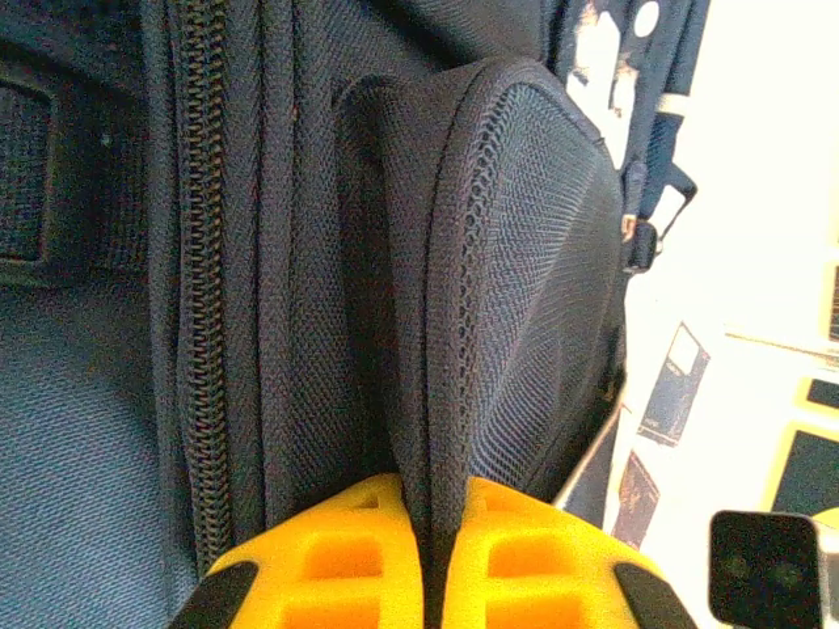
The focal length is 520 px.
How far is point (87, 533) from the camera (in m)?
0.092
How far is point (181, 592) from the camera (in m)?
0.094
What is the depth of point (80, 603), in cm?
9.5
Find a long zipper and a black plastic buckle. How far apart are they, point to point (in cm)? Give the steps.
Long zipper: pixel (205, 81), depth: about 7.3 cm
Black plastic buckle: pixel (66, 243), depth: about 8.4 cm
Gap across the image: about 3.5 cm
Depth gap = 8.4 - 7.3 = 1.1 cm
Straight-line distance = sqrt(gap across the image^2 + depth gap^2) = sqrt(3.5^2 + 1.1^2) = 3.7 cm
